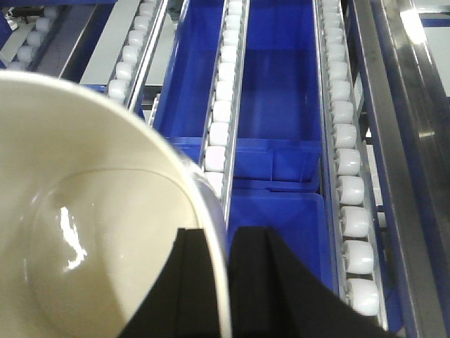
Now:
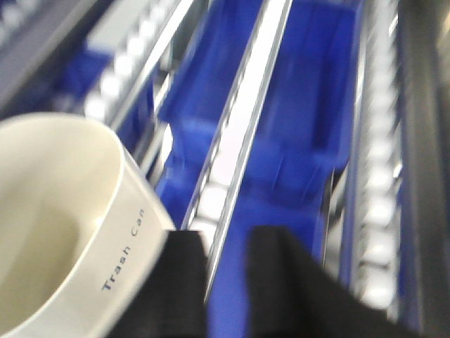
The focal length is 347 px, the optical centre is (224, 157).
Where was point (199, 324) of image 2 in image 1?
on the gripper
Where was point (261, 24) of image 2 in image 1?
[223, 43]
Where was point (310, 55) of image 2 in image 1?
[282, 48]
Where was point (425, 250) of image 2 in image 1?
[400, 215]
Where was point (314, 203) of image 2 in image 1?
[313, 186]
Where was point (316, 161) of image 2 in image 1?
[303, 150]
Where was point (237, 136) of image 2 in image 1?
[220, 152]
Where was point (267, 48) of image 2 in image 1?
[232, 65]
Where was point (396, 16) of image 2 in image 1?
[342, 7]
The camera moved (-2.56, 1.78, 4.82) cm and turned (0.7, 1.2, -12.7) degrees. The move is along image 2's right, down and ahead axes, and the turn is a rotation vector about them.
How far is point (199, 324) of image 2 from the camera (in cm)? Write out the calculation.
In image 1: it moves with the camera, so can't triangulate
Depth ≈ 7.6 cm
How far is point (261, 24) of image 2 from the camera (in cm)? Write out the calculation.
In image 1: (223, 43)
Lens distortion: small
Corrected for the turn = (223, 43) rotated by (-0.7, -1.2, 12.7) degrees = (240, 49)
Shift in y = 49 - 24 = 25 px
Pixels from centre = 49 - 157 = -108 px
Depth = (focal length × move down - pixels from centre × move ahead) / shift = (347 × 1.78 - (-108) × 4.82) / 25 = (617.66 - (-520.56)) / 25 = 1138.22 / 25 = 45.5 cm
